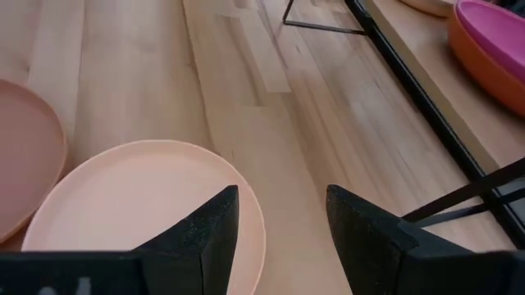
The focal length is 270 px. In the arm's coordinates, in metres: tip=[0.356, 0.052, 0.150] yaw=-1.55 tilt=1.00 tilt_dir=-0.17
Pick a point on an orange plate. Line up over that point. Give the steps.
Orange plate: pixel (484, 70)
Going straight down, the gripper lands at: (222, 270)
Error right in the picture ≈ 0.194 m
Error up in the picture ≈ 0.145 m
Picture right, in the arm's axes = (cos(yaw), sin(yaw)) = (cos(-1.55), sin(-1.55)) = (0.021, -1.000)
Picture up, in the arm's axes = (-sin(yaw), cos(yaw)) = (1.000, 0.021)
Move = error right × picture right + error up × picture up = 0.194 × (0.021, -1.000) + 0.145 × (1.000, 0.021) = (0.149, -0.191) m
Target = tip + move = (0.356, 0.052) + (0.149, -0.191) = (0.505, -0.139) m
Distance to move = √(0.149² + (-0.191)²) = 0.242 m
Already lined up (within 0.02 m)? 0.242 ≥ 0.02, so no
